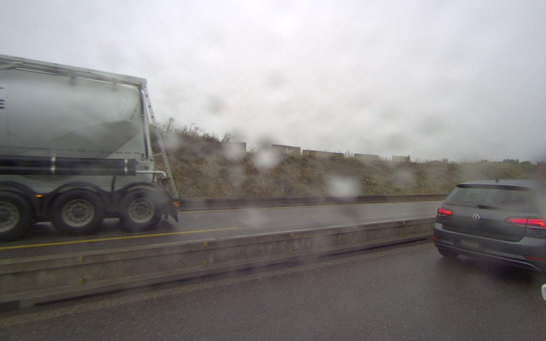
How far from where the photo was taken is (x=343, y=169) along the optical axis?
995 inches

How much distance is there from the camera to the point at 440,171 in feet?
115

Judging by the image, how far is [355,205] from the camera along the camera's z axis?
13.4 meters

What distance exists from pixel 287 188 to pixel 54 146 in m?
14.6

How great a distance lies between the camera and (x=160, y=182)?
807 centimetres

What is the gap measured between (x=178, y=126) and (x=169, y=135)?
32 cm

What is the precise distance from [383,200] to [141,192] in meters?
13.5

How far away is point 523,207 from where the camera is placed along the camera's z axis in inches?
143

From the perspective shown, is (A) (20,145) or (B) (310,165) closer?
(A) (20,145)

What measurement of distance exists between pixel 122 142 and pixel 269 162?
48.9 feet

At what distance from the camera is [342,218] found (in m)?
9.37

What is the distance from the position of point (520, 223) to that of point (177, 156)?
7526 millimetres

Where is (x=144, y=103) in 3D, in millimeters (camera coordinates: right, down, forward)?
(-3236, -1627, 7305)

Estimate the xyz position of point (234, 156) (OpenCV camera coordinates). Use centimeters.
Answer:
(-268, -96, 2027)

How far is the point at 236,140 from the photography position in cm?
2985

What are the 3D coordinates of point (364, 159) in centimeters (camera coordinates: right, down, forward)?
(888, -100, 2758)

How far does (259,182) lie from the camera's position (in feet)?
63.0

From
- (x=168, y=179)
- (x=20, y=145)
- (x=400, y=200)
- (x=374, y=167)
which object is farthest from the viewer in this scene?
(x=374, y=167)

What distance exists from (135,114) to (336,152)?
23208mm

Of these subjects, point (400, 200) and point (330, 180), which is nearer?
point (400, 200)

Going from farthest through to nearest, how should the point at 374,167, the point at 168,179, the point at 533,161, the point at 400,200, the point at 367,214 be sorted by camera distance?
1. the point at 533,161
2. the point at 374,167
3. the point at 400,200
4. the point at 367,214
5. the point at 168,179

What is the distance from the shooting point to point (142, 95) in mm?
7312

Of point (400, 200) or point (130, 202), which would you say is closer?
point (130, 202)
